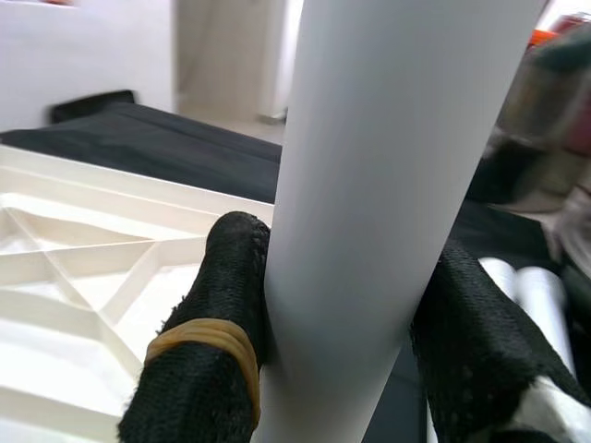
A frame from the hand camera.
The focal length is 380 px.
Depth of pixel x=415, y=259 from the viewer? about 63 mm
Does the camera see pixel x=63, y=311 at a greater distance than pixel x=48, y=181? Answer yes or no. no
Of pixel x=52, y=349 and pixel x=235, y=221, which has the smaller depth? pixel x=235, y=221
What is the direct line distance between pixel x=63, y=311 and pixel x=52, y=349? about 30 mm
Pixel x=352, y=425 is how far from the camera? about 83 mm
I want to know how far pixel x=435, y=234 is from the camera. about 63 mm
distance pixel x=352, y=425 and pixel x=415, y=259 about 45 mm
